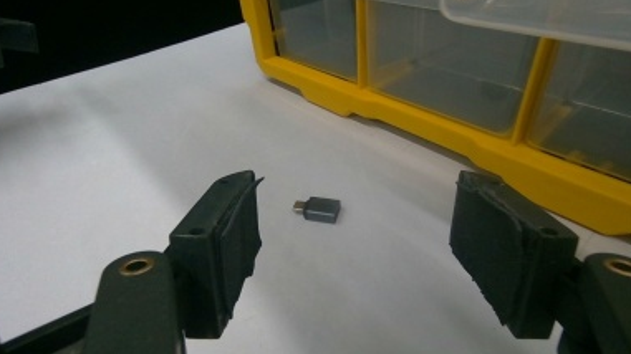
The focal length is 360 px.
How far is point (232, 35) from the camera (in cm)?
49.9
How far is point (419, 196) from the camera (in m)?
0.215
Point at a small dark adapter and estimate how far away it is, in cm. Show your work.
Position in the image: (323, 210)
Edge pixels: (293, 210), (340, 210)
Span in the image = 340 - 293 = 47 px
Actual span ≈ 2.8 cm
Depth = focal length · actual span / span in the image = 360 · 2.8 / 47 = 21.4 cm
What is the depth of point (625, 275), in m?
0.064
